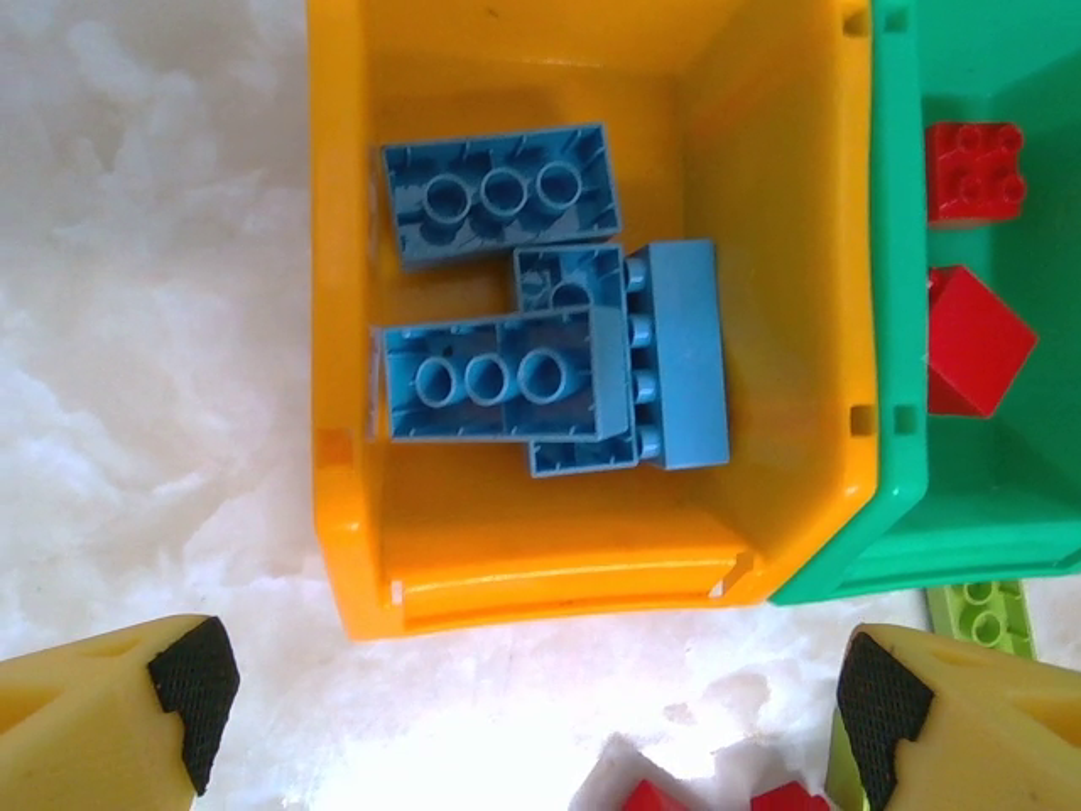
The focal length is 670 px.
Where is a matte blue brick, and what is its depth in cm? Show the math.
Pixel: (497, 193)
Opposite edges: (393, 208), (611, 173)
Apparent size = √((611 - 393)² + (208 - 173)²) = 221 px
Real size ≈ 6.1 cm
Depth = focal length × real size / apparent size = 670 × 6.1 / 221 = 18.5 cm
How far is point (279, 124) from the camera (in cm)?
19.5
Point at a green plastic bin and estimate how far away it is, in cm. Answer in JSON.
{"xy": [997, 516], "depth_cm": 20.5}
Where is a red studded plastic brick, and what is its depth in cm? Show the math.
Pixel: (977, 186)
Opposite edges: (974, 124), (977, 224)
Apparent size = √((977 - 974)² + (224 - 124)²) = 100 px
Real size ≈ 3.2 cm
Depth = focal length × real size / apparent size = 670 × 3.2 / 100 = 21.4 cm
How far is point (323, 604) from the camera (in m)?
0.20
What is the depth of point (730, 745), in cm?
23.0
